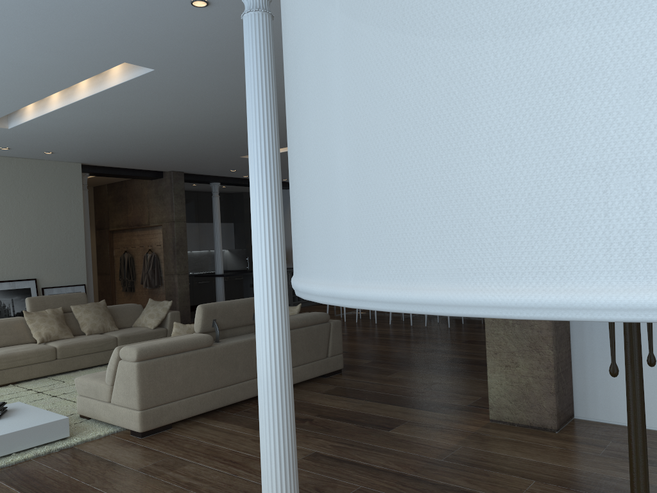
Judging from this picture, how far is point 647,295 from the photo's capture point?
0.28 metres

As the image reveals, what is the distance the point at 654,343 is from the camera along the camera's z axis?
4.01 m

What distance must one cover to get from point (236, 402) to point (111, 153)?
523 cm

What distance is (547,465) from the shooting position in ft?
11.5

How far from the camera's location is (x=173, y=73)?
5013 millimetres

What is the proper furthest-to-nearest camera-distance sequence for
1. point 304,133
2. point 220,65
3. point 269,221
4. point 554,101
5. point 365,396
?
point 365,396
point 220,65
point 269,221
point 304,133
point 554,101

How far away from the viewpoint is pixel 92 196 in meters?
12.6

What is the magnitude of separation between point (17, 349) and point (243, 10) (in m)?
5.00

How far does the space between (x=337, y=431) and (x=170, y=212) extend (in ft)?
24.7

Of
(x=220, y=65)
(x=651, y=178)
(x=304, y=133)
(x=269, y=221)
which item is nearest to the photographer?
(x=651, y=178)

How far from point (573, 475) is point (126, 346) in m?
3.31

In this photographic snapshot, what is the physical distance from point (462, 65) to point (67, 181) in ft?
32.7

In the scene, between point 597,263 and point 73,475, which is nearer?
point 597,263

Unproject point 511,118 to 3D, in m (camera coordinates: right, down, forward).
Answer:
(0.10, -0.07, 0.31)

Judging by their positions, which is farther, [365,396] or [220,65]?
[365,396]

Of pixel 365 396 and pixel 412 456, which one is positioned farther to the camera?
pixel 365 396

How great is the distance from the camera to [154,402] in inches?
176

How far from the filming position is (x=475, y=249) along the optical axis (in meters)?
0.33

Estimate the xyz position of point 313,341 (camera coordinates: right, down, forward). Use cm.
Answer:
(-16, 99, 595)

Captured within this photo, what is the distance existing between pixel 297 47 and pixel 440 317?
10.4m

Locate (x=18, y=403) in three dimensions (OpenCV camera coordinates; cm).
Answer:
(-267, 135, 491)

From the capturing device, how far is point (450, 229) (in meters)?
0.34

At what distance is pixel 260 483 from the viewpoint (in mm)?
3438
